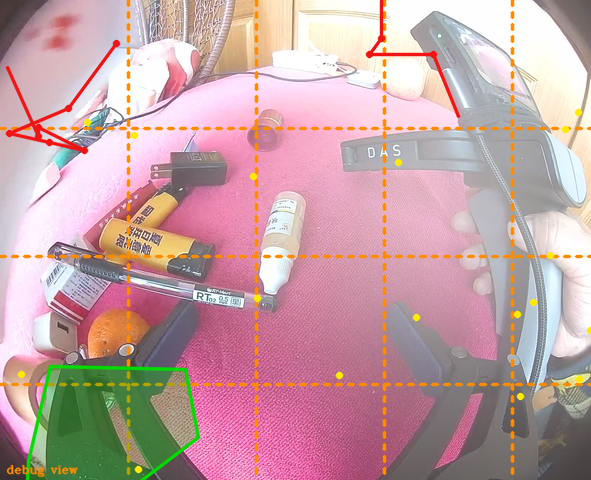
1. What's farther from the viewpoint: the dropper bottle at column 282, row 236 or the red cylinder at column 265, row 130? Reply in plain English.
The farther one is the red cylinder.
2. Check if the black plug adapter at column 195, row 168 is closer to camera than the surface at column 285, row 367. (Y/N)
N.
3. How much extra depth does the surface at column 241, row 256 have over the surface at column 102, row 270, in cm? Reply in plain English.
That's about 4.6 cm.
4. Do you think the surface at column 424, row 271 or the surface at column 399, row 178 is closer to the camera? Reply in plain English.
The closer one is the surface at column 424, row 271.
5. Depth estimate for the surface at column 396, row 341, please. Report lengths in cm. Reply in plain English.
About 9.7 cm from the camera.
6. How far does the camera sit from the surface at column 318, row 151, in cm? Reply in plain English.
Looks like 20.7 cm.
